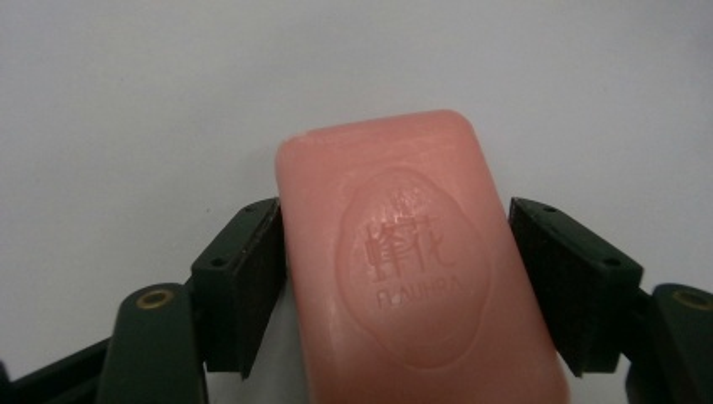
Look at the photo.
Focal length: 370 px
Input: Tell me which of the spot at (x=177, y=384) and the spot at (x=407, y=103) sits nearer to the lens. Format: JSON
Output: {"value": "spot at (x=177, y=384)"}
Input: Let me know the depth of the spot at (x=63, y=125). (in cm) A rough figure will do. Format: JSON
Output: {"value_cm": 12}
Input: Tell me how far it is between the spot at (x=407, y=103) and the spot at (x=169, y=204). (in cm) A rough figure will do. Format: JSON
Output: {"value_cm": 8}
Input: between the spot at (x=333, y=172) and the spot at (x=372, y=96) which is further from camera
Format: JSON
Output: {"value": "spot at (x=372, y=96)"}
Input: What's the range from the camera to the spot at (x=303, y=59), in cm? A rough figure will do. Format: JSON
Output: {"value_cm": 13}
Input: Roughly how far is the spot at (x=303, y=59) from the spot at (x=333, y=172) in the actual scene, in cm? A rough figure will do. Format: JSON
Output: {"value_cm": 7}
